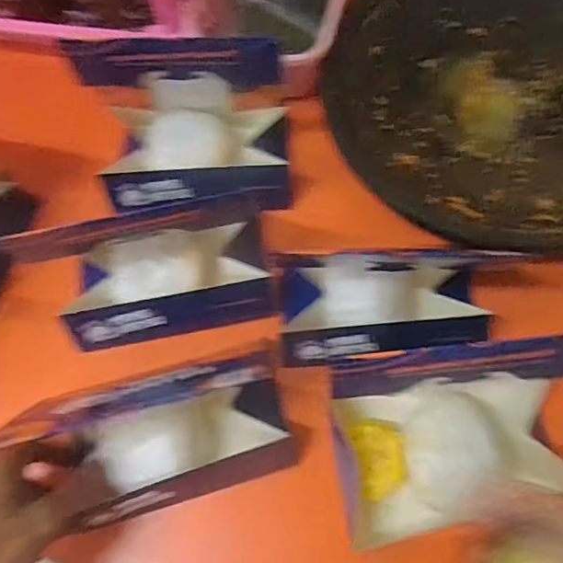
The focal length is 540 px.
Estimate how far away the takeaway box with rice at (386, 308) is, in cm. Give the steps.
Edges: (281, 271), (524, 259)
Physical size ≈ 20.8 cm
Apparent size = √((524 - 281)² + (271 - 259)²) = 243 px
Distance from the camera = focal length · physical size / apparent size = 540 · 20.8 / 243 = 46.2 cm
